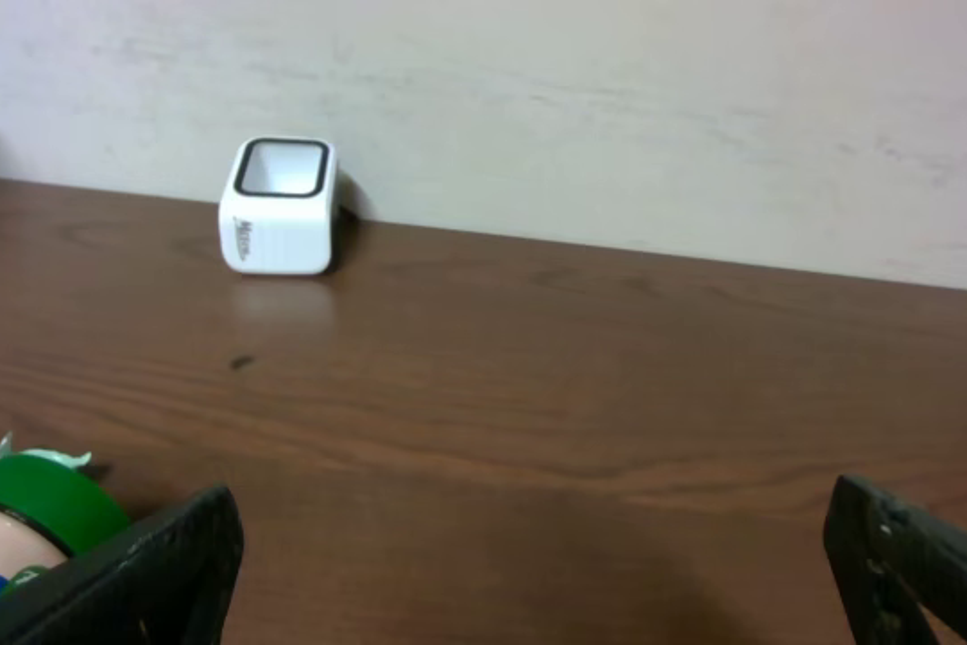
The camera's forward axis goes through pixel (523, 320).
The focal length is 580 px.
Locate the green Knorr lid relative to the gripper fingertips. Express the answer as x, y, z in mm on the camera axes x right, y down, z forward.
(-185, 26, 118)

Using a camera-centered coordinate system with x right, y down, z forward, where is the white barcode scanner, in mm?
(-200, -90, 468)

